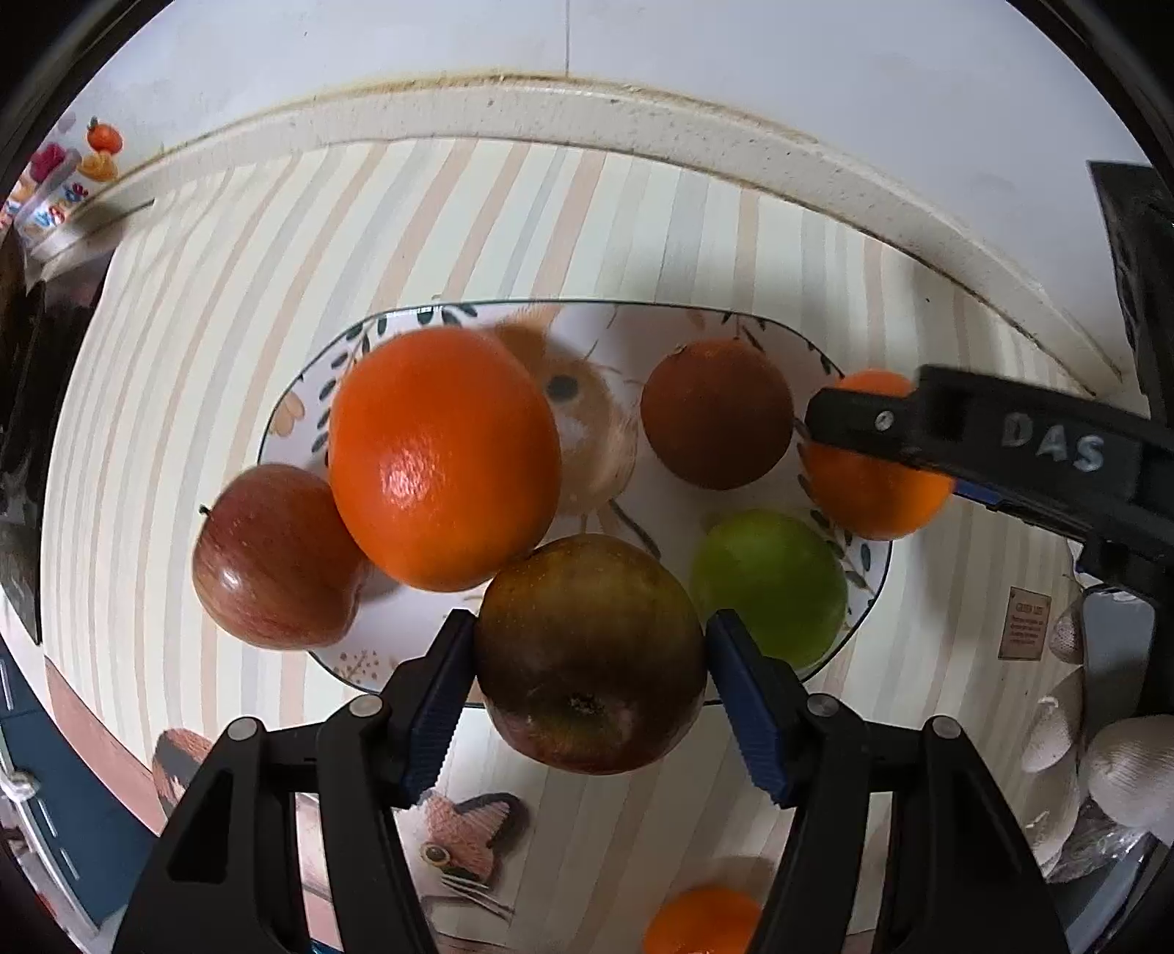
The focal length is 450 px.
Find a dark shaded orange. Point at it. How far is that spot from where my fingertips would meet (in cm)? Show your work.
Where the fingertips would meet: pixel (588, 615), depth ≈ 13.1 cm
Dark shaded orange: pixel (715, 414), depth ≈ 14.0 cm
Ahead = object depth - fingertip depth = 14.0 - 13.1 = 0.9 cm
Right of the fingertips ≈ 4.1 cm
Down from the fingertips ≈ -6.2 cm
Total distance = √(ahead² + right² + down²) = √(0.9² + 4.1² + (-6.2)²) = 7.5 cm
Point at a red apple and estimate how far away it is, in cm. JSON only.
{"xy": [274, 557], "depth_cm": 11.1}
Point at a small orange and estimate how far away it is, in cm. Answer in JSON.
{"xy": [869, 492], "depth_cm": 12.9}
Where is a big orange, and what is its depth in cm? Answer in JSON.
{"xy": [439, 456], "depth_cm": 11.3}
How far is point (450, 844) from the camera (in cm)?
16.9
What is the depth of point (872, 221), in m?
0.21
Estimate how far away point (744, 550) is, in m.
0.14
